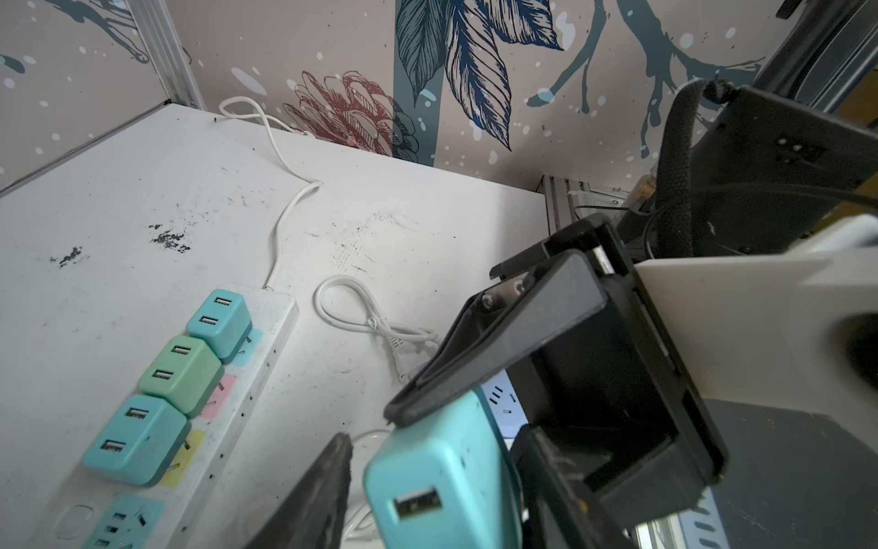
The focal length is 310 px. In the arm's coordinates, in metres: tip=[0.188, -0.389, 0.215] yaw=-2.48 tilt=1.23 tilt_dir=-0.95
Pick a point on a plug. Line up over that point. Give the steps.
Plug: at (428, 485)
Where the gripper would land: (434, 446)
Error right in the picture ≈ -0.004 m
Error up in the picture ≈ -0.013 m
Picture right, in the arm's axes = (cos(yaw), sin(yaw)) = (cos(-2.48), sin(-2.48)) = (-0.789, -0.614)
Picture up, in the arm's axes = (-sin(yaw), cos(yaw)) = (0.614, -0.789)
Move = error right * picture right + error up * picture up = -0.004 * (-0.789, -0.614) + (-0.013) * (0.614, -0.789) = (-0.005, 0.013) m
Goal = tip + move = (0.188, -0.389) + (-0.005, 0.013) = (0.183, -0.376) m
Length of the move = sqrt((-0.005)^2 + 0.013^2) = 0.014 m
Lined up before the move (within 0.02 m)? 0.014 < 0.02, so yes
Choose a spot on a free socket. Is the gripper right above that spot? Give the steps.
Free socket: at (119, 523)
Where the gripper would land: (434, 446)
Error right in the picture ≈ -0.184 m
Error up in the picture ≈ 0.000 m
Picture right, in the arm's axes = (cos(yaw), sin(yaw)) = (cos(-2.48), sin(-2.48)) = (-0.789, -0.614)
Picture up, in the arm's axes = (-sin(yaw), cos(yaw)) = (0.614, -0.789)
Move = error right * picture right + error up * picture up = -0.184 * (-0.789, -0.614) + 0.000 * (0.614, -0.789) = (0.145, 0.113) m
Goal = tip + move = (0.188, -0.389) + (0.145, 0.113) = (0.333, -0.276) m
Length of the move = sqrt(0.145^2 + 0.113^2) = 0.184 m
Lined up (within 0.02 m)? 0.184 >= 0.02, so no
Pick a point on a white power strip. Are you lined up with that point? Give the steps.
White power strip: at (265, 362)
Where the gripper would land: (434, 446)
Error right in the picture ≈ -0.133 m
Error up in the picture ≈ 0.110 m
Picture right, in the arm's axes = (cos(yaw), sin(yaw)) = (cos(-2.48), sin(-2.48)) = (-0.789, -0.614)
Picture up, in the arm's axes = (-sin(yaw), cos(yaw)) = (0.614, -0.789)
Move = error right * picture right + error up * picture up = -0.133 * (-0.789, -0.614) + 0.110 * (0.614, -0.789) = (0.172, -0.005) m
Goal = tip + move = (0.188, -0.389) + (0.172, -0.005) = (0.360, -0.394) m
Length of the move = sqrt(0.172^2 + (-0.005)^2) = 0.172 m
Lined up (within 0.02 m)? 0.172 >= 0.02, so no
